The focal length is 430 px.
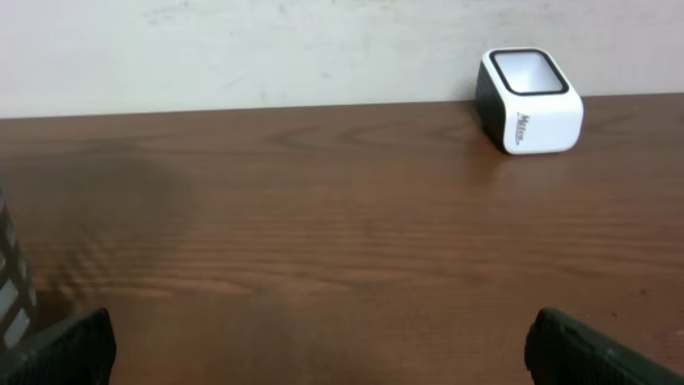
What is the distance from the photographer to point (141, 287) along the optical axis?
12.65 inches

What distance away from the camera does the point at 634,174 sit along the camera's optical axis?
46.1 centimetres

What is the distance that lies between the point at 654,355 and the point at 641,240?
12.6 cm

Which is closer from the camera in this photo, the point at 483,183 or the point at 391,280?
the point at 391,280

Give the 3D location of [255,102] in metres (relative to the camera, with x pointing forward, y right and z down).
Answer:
(0.604, -0.125, -0.129)

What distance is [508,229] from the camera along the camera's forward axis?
38.5 centimetres

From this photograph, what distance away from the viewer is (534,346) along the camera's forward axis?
95 millimetres

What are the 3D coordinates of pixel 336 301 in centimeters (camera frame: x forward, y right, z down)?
(31.3, -0.4, 8.0)

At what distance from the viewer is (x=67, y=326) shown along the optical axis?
0.080 metres

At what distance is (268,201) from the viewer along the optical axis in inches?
16.47

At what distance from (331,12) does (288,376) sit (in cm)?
44.9

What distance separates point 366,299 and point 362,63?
373mm

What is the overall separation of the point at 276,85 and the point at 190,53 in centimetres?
12.4

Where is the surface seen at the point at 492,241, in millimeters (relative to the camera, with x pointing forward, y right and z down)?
(371, 128, 42)

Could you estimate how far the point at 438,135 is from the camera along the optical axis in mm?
536

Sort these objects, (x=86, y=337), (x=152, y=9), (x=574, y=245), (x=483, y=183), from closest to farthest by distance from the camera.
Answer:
(x=86, y=337), (x=574, y=245), (x=483, y=183), (x=152, y=9)

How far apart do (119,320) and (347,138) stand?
0.327 m

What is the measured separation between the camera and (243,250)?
35.8cm

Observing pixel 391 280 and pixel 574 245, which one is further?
pixel 574 245

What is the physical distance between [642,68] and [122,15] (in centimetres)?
72.1

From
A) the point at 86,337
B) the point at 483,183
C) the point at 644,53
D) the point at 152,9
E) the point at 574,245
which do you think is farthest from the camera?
the point at 644,53

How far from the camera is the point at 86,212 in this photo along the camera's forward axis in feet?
1.307
